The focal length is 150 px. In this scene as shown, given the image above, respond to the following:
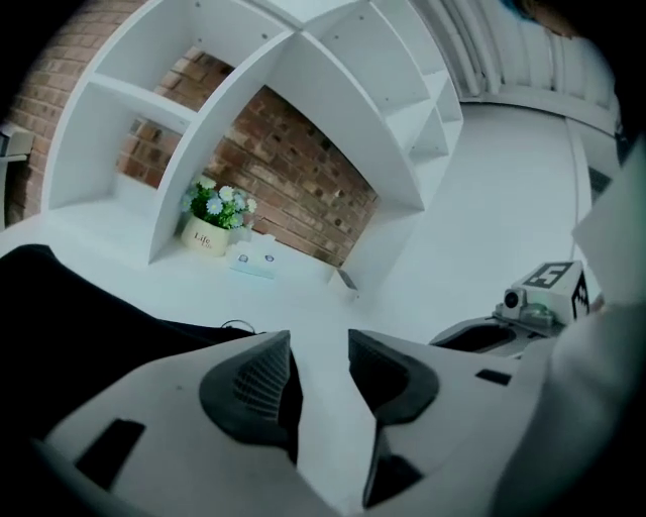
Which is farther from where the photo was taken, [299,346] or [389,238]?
[389,238]

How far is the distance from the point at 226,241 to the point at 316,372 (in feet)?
1.205

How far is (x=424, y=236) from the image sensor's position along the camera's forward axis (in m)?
0.549

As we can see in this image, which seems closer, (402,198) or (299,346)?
(299,346)

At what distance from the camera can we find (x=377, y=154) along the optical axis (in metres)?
0.426

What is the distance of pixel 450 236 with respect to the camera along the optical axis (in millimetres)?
480

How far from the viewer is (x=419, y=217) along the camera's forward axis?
578 mm

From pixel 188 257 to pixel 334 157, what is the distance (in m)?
0.628

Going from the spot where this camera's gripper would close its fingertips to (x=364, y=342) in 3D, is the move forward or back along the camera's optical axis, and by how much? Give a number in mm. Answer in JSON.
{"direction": "back", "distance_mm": 20}

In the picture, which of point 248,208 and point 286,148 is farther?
point 286,148

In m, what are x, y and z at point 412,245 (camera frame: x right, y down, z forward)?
(0.374, -0.040, 0.575)

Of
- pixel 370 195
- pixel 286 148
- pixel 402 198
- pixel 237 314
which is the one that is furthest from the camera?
pixel 370 195

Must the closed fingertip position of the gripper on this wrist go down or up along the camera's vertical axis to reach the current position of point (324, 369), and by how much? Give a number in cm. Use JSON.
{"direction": "down", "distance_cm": 15.6}

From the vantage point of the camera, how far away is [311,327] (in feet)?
1.112

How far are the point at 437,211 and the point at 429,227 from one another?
3.17 inches

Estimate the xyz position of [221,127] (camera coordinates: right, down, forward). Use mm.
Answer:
(-228, -292, 249)

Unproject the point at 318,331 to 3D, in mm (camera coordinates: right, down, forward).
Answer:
(-7, 181, 340)

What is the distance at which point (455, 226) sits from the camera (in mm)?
474

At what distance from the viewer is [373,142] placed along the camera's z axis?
14.79 inches

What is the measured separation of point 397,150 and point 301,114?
1.222ft

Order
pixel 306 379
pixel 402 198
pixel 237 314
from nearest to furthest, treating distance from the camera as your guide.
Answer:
pixel 306 379, pixel 237 314, pixel 402 198

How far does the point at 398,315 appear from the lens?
1.764 feet

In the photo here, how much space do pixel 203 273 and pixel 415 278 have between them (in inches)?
26.26

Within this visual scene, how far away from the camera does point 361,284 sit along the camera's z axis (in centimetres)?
67.7

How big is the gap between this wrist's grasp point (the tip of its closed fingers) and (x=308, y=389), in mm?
171

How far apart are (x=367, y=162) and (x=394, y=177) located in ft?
0.361

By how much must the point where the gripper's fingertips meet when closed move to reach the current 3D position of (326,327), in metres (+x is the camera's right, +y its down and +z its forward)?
(0.005, 0.133, 0.263)
